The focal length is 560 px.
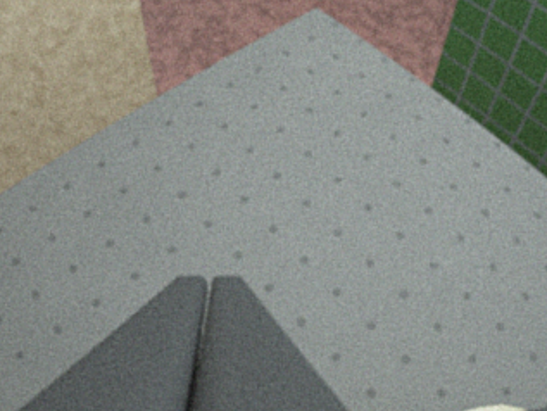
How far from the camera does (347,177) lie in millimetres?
263

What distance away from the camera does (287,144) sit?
272 millimetres

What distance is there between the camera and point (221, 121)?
0.279 metres

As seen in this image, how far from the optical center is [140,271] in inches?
9.20

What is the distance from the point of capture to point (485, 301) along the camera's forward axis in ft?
0.751

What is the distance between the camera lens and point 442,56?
561 mm

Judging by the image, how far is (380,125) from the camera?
28.0 centimetres

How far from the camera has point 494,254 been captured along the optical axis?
241 mm

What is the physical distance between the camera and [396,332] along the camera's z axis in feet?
0.727
